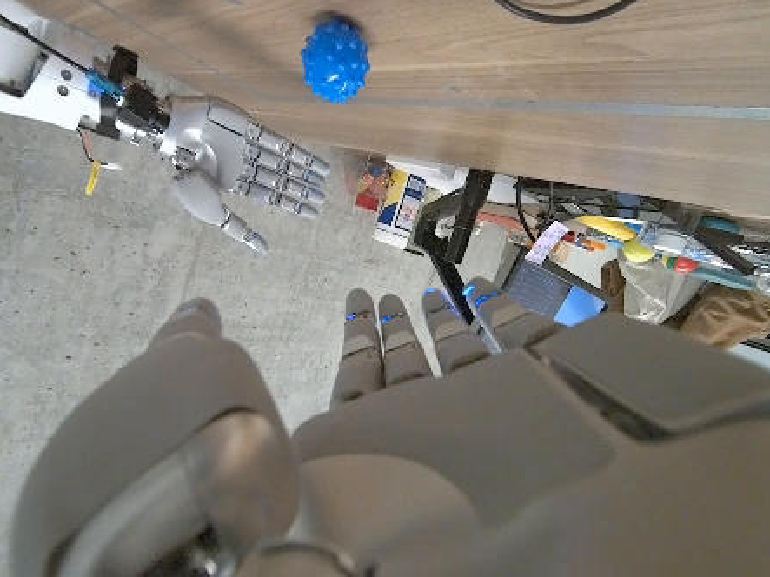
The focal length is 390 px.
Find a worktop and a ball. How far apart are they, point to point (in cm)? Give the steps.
Worktop: pixel (748, 30), depth ≈ 20.4 cm
Ball: pixel (334, 56), depth ≈ 32.4 cm
Gap in the image plane ≈ 22.5 cm
Depth gap = 32.4 − 20.4 = 12.0 cm
Total distance = √(gap in the image plane² + depth gap²) = √(22.5² + 12.0²) = 25.5 cm
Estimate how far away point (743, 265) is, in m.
0.55
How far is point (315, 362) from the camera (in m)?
1.42
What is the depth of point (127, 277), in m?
0.88
